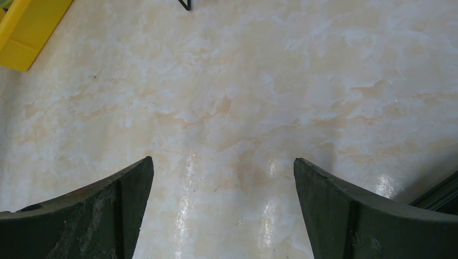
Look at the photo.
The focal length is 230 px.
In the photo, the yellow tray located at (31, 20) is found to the left of the gripper.
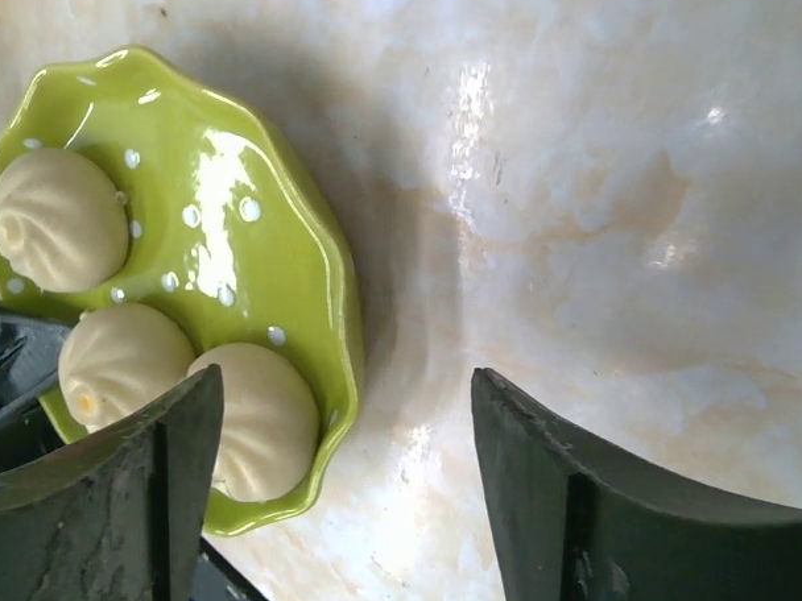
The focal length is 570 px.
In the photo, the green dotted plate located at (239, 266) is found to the left of the gripper.
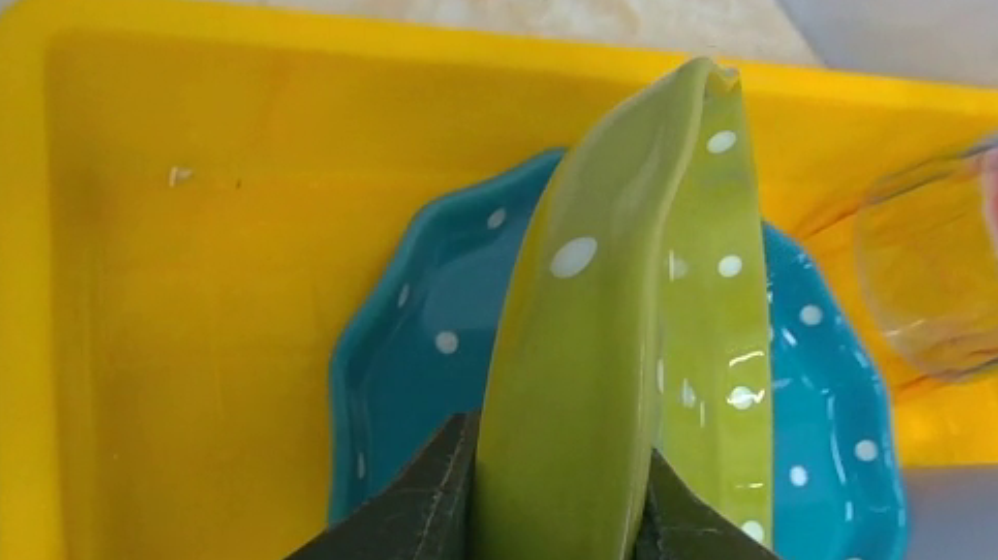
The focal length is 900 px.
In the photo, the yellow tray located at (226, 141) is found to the left of the gripper.
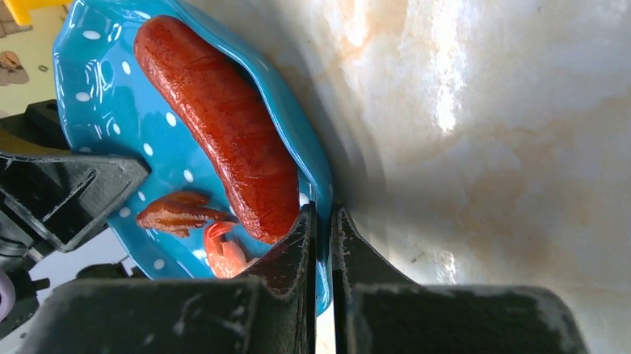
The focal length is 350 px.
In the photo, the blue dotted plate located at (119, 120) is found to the left of the gripper.
